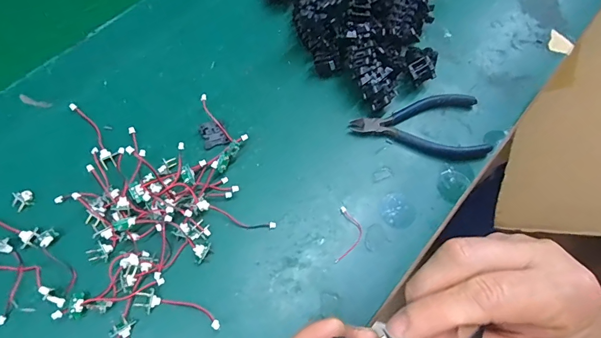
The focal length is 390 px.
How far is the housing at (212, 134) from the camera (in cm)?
32.3
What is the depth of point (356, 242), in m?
0.296
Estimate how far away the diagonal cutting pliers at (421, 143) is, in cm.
33.8
